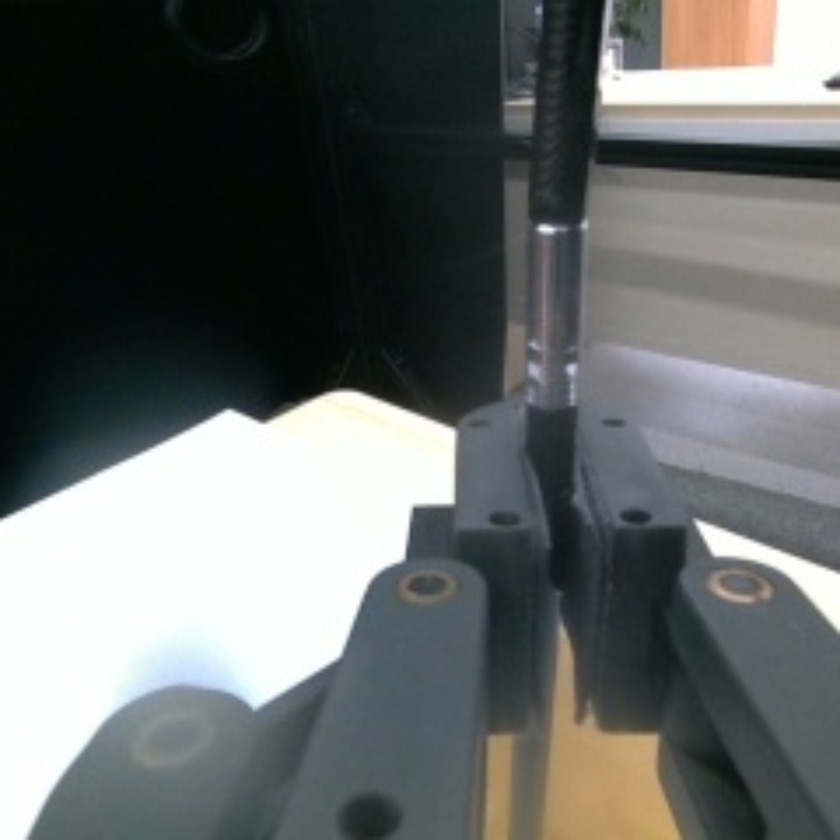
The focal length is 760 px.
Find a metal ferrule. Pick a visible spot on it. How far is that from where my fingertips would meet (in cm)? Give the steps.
Where the fingertips would meet: pixel (534, 463), depth ≈ 11.2 cm
Metal ferrule: pixel (554, 239), depth ≈ 8.1 cm
Ahead = object depth - fingertip depth = 8.1 - 11.2 = -3.1 cm
Right of the fingertips ≈ 0.0 cm
Down from the fingertips ≈ -2.6 cm
Distance = √(ahead² + right² + down²) = √((-3.1)² + 0.0² + (-2.6)²) = 4.0 cm
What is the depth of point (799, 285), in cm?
132.6
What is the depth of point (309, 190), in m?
1.35
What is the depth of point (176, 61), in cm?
115.2
